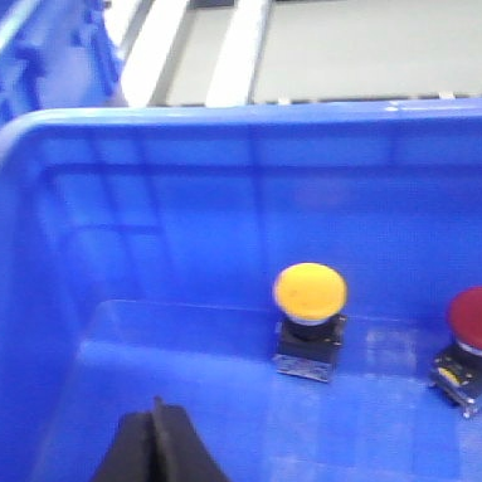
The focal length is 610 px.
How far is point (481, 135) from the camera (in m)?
0.279
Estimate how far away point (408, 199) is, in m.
0.316
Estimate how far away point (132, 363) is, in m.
0.408
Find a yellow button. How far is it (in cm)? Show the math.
Position in the image: (310, 290)
Endpoints: (273, 291), (345, 291)
Size in the image = 345 − 273 = 72 px
Real size ≈ 3.7 cm
Distance = focal length × real size / size in the image = 610 × 3.7 / 72 = 31.3 cm
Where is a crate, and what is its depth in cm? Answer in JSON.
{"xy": [97, 271], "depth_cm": 42.2}
